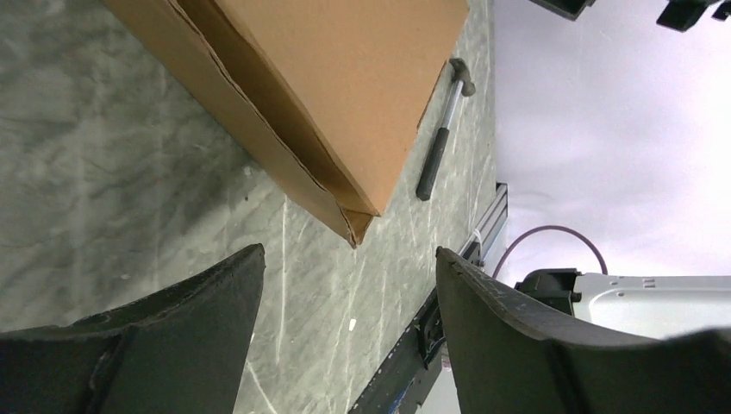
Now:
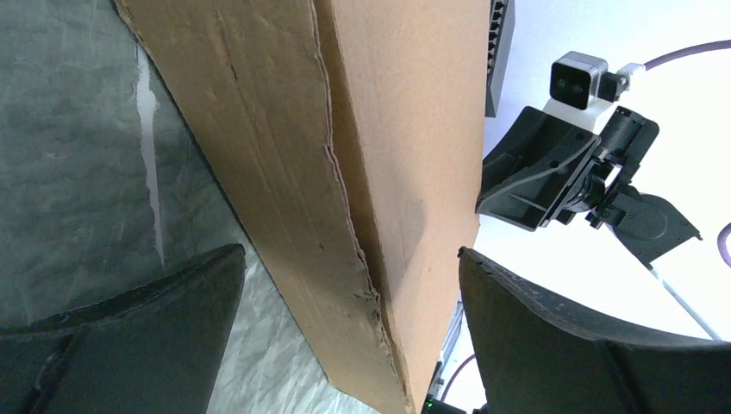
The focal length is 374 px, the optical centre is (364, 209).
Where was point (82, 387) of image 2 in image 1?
on the gripper
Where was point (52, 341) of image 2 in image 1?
on the gripper
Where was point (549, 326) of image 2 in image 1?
on the gripper
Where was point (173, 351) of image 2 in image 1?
on the gripper
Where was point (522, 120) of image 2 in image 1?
out of view
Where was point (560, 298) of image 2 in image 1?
on the gripper
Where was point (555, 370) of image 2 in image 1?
on the gripper
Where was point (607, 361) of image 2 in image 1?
on the gripper
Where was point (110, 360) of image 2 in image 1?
on the gripper
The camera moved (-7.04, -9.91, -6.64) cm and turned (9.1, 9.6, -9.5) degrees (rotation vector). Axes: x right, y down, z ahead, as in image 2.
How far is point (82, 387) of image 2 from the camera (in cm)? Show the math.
Match in image 1: it moves with the camera, so can't triangulate
Depth ~ 6.5 cm
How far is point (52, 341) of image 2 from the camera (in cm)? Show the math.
Match in image 1: it moves with the camera, so can't triangulate
Depth ~ 5.8 cm
